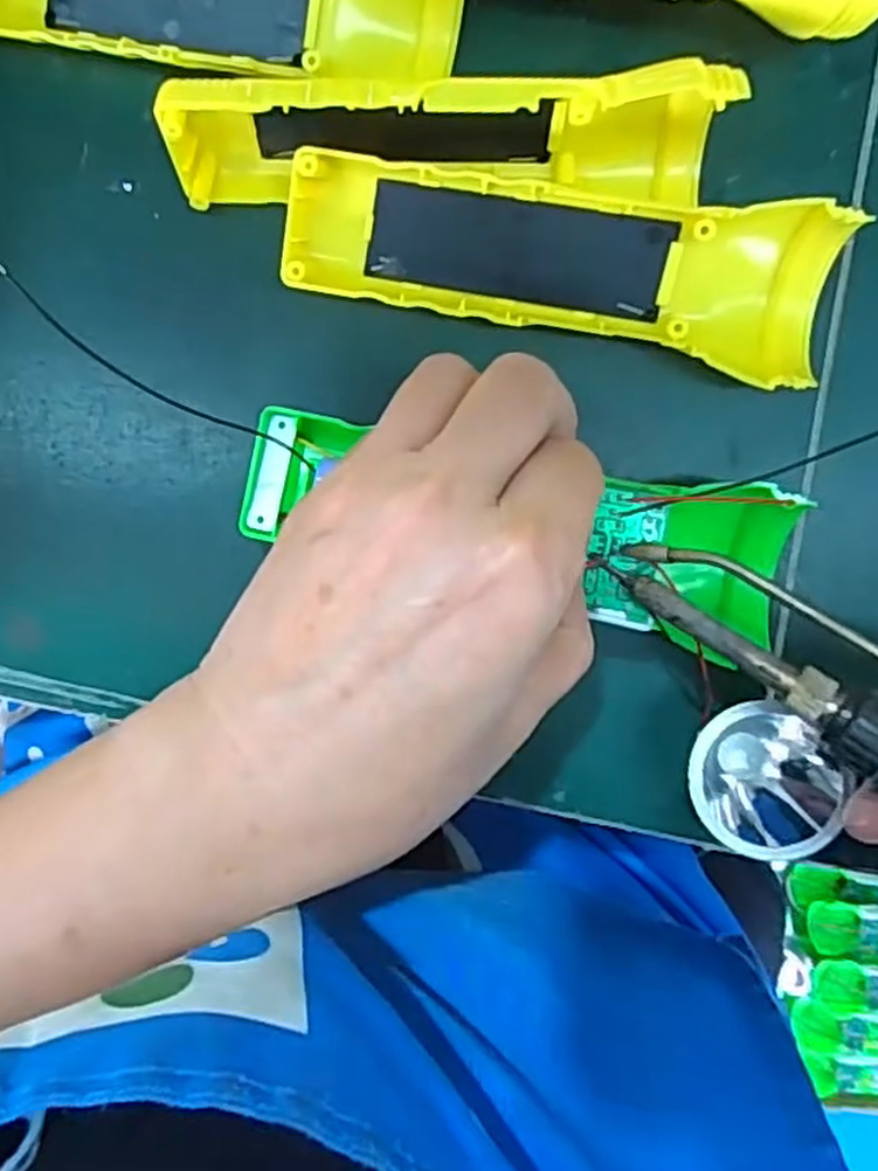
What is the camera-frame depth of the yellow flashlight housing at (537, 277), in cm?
25.2
